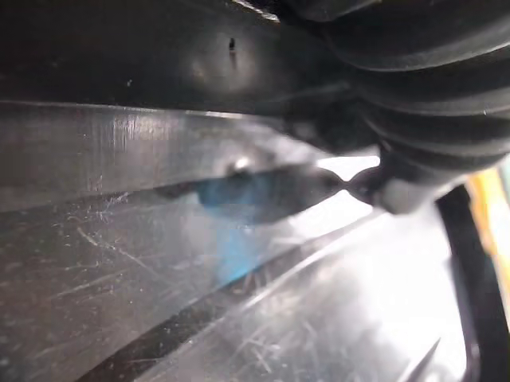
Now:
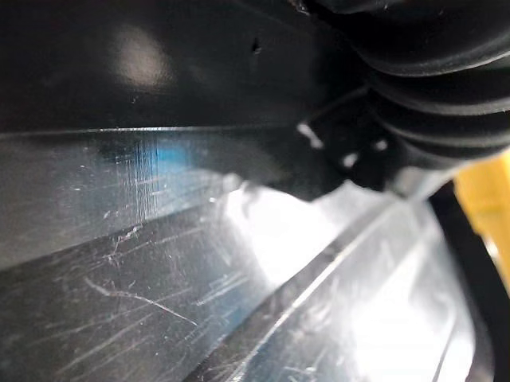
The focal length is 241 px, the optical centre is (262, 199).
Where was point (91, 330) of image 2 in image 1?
moved
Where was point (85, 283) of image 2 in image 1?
moved
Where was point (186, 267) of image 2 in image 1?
moved
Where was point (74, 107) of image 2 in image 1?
moved
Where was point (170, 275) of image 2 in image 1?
moved
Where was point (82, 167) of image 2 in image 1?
moved
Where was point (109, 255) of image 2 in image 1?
moved
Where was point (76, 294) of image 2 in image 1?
moved
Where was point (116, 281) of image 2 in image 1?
moved
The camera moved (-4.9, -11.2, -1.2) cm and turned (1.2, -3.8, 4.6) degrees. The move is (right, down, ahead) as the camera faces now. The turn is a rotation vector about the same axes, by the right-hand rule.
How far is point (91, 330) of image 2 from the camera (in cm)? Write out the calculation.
Same point in image 1: it moved, so can't triangulate
Depth by eye ~ 7.2 cm
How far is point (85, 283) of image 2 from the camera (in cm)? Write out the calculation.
Same point in image 1: it moved, so can't triangulate
Depth by eye ~ 7.3 cm
